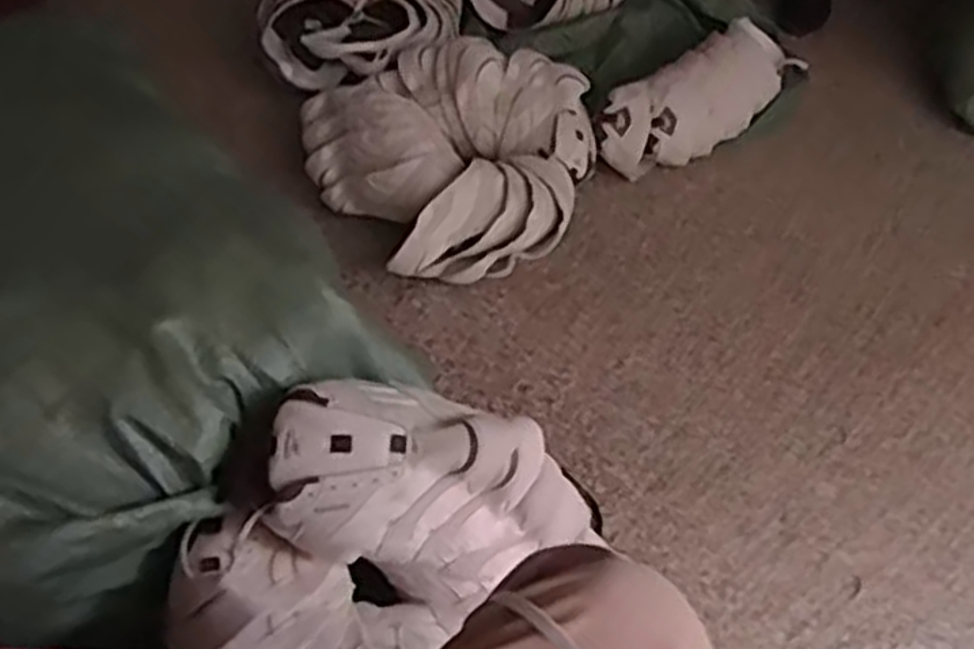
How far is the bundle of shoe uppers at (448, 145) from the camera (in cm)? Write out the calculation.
Opposite edges: (305, 155), (597, 155)
Actual size ≈ 41.7 cm
Size in the image = 597 - 305 = 292 px
Focal length ≈ 950 px
Depth = focal length · actual size / size in the image = 950 · 41.7 / 292 = 135.7 cm
